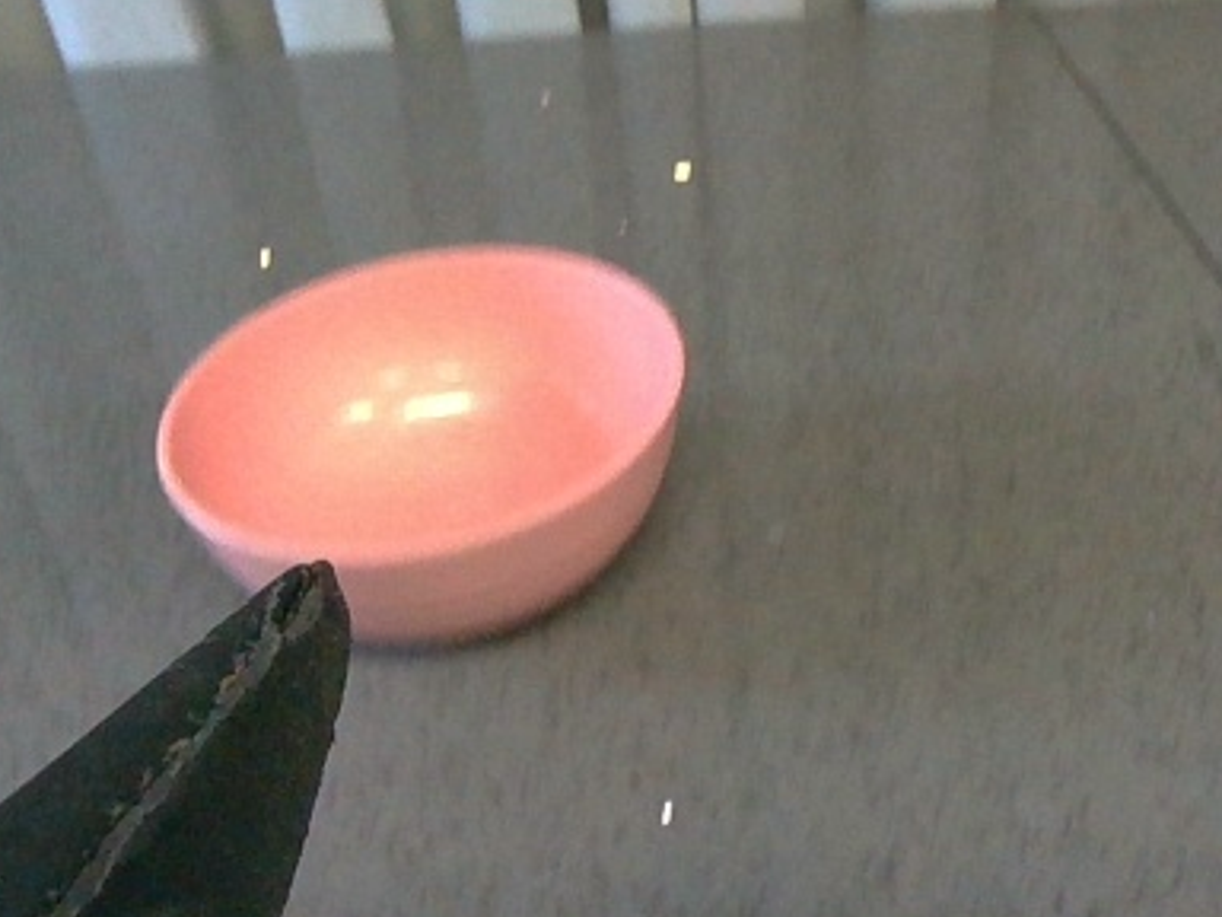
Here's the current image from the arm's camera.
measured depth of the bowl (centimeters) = 39
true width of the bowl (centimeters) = 12
